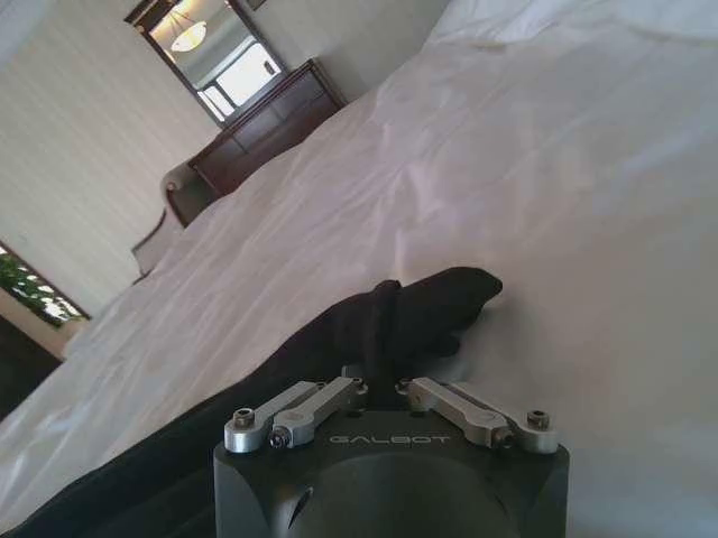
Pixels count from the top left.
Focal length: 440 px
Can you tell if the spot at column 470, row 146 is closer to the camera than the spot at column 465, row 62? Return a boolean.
True
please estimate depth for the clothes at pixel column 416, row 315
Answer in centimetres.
Approx. 23.1 centimetres
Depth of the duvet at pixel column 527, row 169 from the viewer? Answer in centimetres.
Approx. 31.8 centimetres
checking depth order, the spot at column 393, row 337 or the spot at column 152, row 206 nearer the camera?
The spot at column 393, row 337
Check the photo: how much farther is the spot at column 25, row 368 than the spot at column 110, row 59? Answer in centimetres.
Approx. 101.3 centimetres
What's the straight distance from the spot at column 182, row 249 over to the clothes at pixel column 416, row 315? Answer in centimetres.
Approx. 126.1 centimetres
